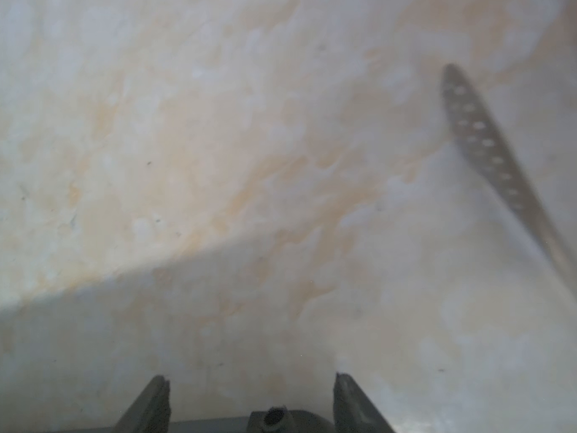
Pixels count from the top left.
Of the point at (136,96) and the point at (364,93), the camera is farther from the point at (136,96).
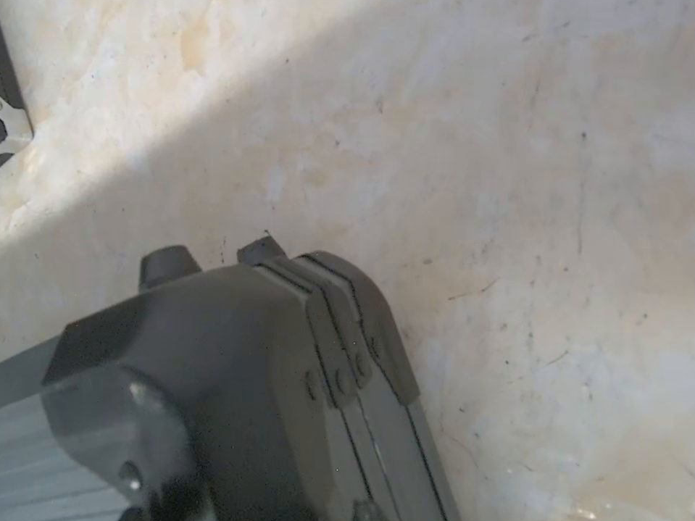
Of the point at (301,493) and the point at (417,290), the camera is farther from the point at (417,290).
